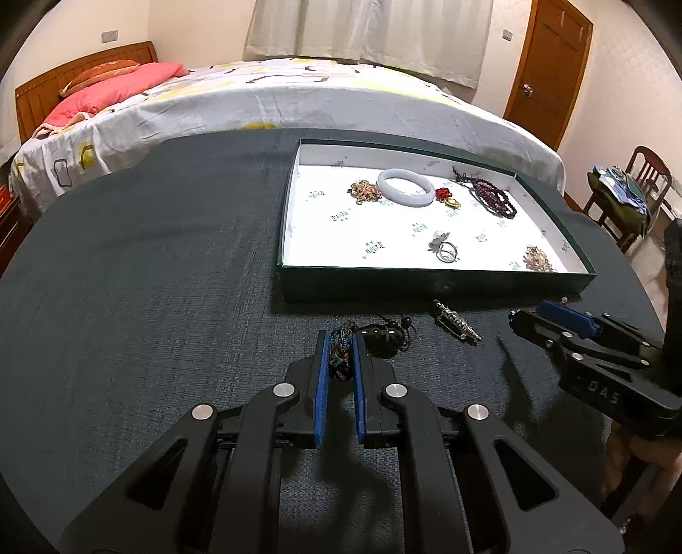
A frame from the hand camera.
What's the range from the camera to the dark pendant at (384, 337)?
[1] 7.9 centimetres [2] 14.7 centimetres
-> 2
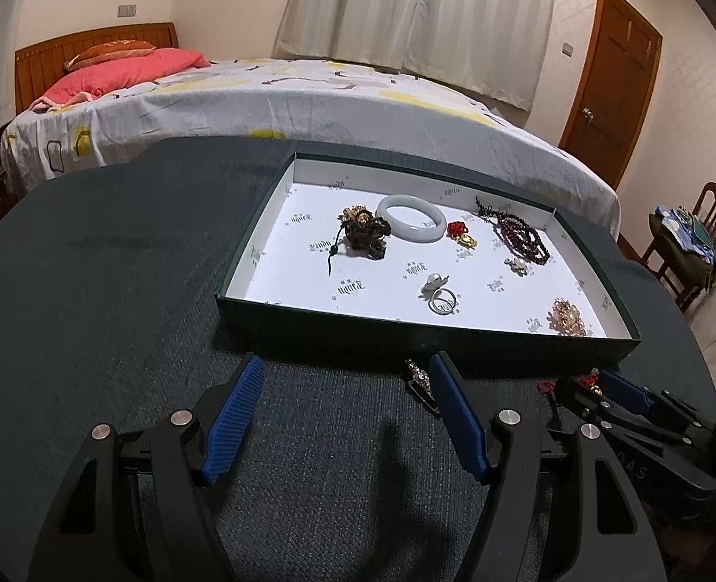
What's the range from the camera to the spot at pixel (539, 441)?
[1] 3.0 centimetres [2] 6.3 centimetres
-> 2
